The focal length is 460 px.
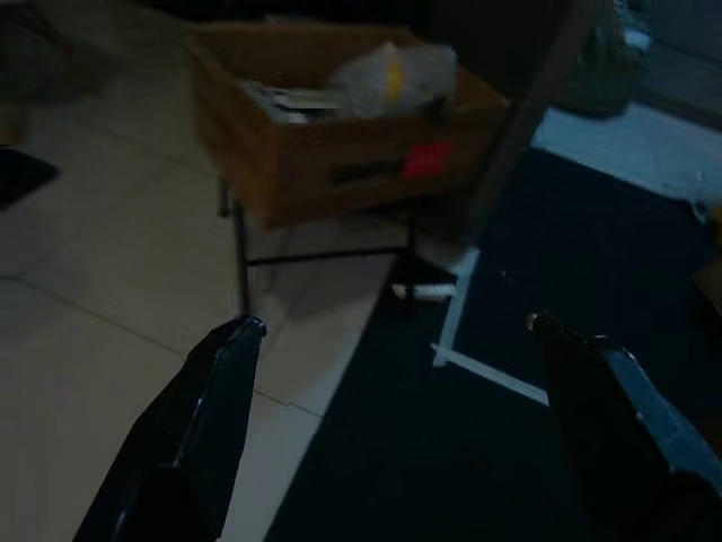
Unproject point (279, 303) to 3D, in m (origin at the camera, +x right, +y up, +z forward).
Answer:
(-0.209, -0.083, 1.103)

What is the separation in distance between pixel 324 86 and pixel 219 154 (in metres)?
0.269

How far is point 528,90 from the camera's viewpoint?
1.036m

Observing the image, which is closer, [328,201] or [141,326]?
[328,201]

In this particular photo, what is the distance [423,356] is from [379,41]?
2.246 ft

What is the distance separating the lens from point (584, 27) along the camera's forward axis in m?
0.927

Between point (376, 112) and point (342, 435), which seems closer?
point (376, 112)

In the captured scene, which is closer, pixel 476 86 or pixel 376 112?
pixel 376 112

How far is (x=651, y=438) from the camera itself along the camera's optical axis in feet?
0.219

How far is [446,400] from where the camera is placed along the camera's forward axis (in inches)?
39.79

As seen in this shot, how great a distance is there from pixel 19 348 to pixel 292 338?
52.9 cm

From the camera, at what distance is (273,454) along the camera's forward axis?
0.862m

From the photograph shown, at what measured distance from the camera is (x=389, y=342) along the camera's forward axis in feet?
3.567

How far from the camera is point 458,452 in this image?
36.78 inches

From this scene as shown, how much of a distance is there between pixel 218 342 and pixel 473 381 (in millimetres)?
1041

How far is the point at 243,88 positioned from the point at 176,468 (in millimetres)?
648

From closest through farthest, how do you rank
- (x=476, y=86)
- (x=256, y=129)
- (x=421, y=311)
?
1. (x=256, y=129)
2. (x=476, y=86)
3. (x=421, y=311)

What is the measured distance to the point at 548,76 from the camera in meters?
1.003

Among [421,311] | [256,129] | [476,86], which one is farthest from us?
[421,311]

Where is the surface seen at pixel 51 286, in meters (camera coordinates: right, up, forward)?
(-0.688, -0.040, 0.999)

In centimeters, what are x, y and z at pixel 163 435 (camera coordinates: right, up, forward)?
(-3.0, -2.5, 6.8)

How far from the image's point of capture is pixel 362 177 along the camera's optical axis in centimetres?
73.3

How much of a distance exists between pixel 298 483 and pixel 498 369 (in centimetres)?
53.2
